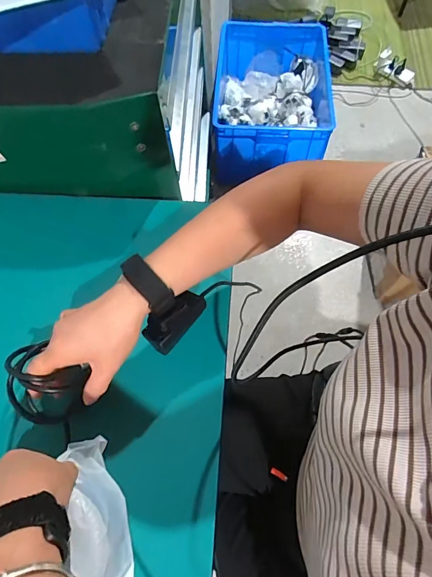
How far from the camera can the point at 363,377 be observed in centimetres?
28.8

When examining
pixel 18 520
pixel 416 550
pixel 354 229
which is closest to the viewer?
pixel 416 550

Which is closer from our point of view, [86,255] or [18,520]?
[18,520]

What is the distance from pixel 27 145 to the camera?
483mm

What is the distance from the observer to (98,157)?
0.50 m

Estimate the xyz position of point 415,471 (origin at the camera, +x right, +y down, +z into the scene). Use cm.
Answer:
(12.3, 11.2, 22.8)

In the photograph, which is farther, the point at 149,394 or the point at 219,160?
the point at 219,160

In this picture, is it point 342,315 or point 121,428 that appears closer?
point 121,428

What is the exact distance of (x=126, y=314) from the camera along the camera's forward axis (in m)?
0.34

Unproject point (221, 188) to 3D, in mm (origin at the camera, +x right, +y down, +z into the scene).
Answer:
(22, -402, 1449)

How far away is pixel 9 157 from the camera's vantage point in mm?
504

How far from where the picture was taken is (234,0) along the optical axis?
6.609 feet

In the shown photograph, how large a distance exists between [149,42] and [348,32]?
67.17 inches

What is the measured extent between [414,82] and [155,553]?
6.531 ft

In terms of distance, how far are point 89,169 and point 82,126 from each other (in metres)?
0.09

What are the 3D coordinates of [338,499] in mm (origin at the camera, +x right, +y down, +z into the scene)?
(90, 154, 274)

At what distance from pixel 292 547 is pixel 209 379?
23.4 centimetres

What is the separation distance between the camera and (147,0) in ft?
1.78

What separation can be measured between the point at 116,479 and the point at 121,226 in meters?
0.31

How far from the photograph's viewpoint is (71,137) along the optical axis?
468 millimetres

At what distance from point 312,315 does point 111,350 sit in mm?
996

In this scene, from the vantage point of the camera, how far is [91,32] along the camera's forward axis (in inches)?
17.94

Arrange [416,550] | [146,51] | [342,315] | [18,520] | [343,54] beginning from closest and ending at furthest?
[416,550] → [18,520] → [146,51] → [342,315] → [343,54]
